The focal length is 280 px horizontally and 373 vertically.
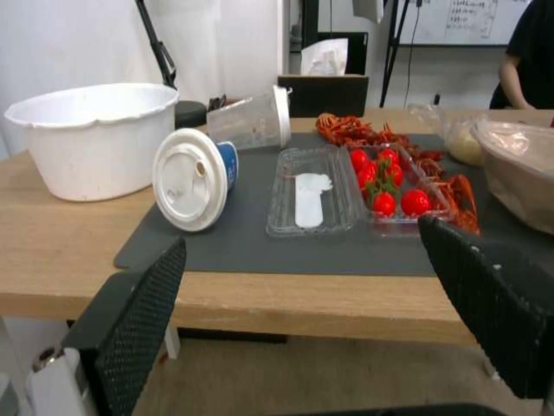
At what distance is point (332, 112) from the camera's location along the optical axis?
29.11 inches

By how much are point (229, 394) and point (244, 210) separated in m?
0.850

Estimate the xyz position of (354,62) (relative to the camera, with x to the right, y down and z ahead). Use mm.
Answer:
(719, -1029, 2591)

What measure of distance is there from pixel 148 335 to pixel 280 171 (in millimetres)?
374

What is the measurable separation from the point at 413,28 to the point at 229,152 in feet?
8.397

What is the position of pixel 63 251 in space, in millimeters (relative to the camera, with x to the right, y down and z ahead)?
(-242, 34, 320)

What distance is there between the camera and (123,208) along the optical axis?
39.1 cm

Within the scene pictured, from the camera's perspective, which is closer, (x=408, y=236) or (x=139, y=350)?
(x=139, y=350)

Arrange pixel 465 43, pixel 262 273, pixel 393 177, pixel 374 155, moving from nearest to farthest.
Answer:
pixel 262 273 < pixel 393 177 < pixel 374 155 < pixel 465 43

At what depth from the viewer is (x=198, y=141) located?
314 mm

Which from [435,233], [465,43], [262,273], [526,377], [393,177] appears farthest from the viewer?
[465,43]

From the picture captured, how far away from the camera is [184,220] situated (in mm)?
323

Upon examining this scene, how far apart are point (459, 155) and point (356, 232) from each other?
29.0 cm

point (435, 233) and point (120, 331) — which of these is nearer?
point (120, 331)

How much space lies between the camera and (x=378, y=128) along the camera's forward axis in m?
0.674

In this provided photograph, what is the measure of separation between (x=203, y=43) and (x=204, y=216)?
61.1cm

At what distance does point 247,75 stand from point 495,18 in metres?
2.578

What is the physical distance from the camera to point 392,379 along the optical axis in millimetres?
1089

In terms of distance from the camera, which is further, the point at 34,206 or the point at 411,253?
the point at 34,206

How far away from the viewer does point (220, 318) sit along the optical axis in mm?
255

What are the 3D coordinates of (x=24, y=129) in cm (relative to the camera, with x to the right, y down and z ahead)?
(-31.8, -7.8, 35.5)

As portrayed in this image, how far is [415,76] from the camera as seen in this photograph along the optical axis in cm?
267.7

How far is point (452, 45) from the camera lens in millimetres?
2389
